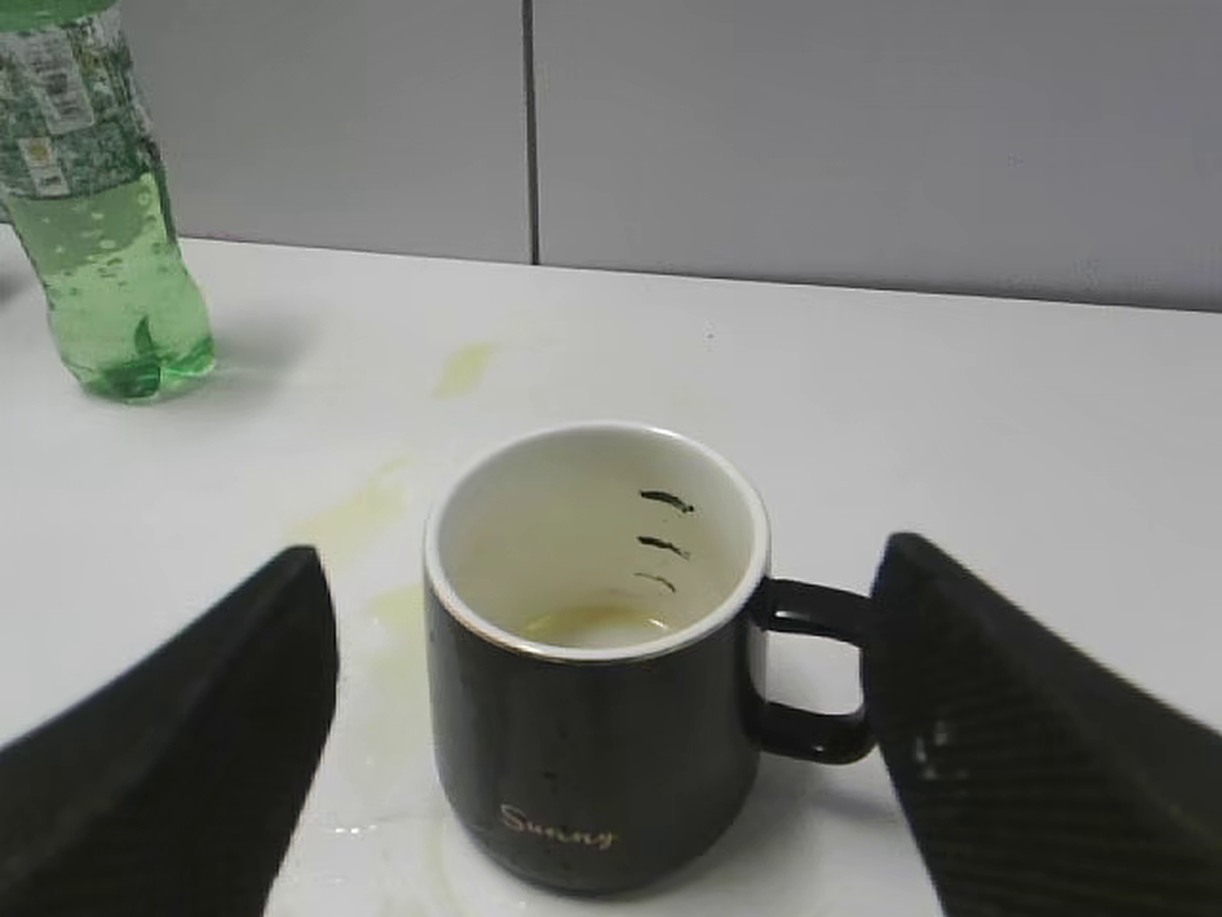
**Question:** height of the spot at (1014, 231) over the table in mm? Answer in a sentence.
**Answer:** Its height is 31 mm.

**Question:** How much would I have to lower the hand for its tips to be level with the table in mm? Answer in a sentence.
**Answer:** I'd estimate 141 mm.

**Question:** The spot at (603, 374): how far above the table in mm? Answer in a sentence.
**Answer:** It's 0 mm up.

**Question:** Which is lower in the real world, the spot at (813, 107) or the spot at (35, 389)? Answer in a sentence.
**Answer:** It's the spot at (35, 389).

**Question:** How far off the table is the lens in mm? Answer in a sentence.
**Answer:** The camera is at 235 mm.

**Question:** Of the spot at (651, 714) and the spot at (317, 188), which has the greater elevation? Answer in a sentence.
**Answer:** The spot at (651, 714) is higher.

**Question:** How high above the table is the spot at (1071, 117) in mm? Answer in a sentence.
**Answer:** It's 88 mm up.

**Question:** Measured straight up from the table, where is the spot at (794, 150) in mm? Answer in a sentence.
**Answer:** It's 68 mm up.

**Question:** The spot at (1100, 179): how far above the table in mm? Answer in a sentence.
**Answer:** Its height is 60 mm.

